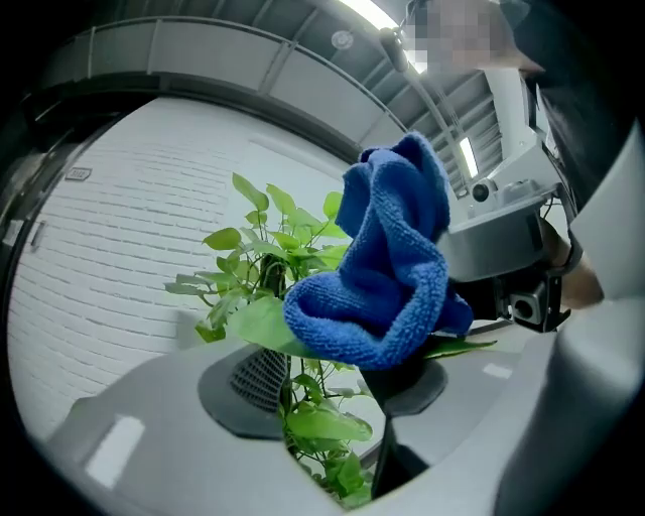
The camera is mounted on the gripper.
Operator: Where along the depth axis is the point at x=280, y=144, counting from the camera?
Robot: About 1.233 m.
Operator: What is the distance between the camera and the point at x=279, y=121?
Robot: About 1.550 m.
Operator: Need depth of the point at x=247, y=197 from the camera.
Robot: About 0.454 m.
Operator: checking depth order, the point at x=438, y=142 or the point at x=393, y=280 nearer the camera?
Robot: The point at x=393, y=280.
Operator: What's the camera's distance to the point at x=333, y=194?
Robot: About 0.403 m.
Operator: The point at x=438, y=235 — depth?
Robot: About 0.070 m.
